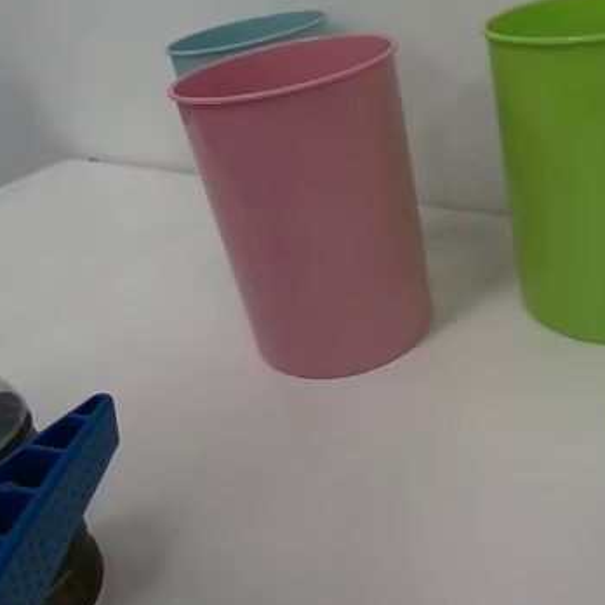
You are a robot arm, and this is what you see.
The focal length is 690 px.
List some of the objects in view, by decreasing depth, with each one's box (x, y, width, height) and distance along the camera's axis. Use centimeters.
blue bucket: [167, 10, 160, 68]; 61.8 cm
pink bucket: [169, 35, 262, 342]; 43.0 cm

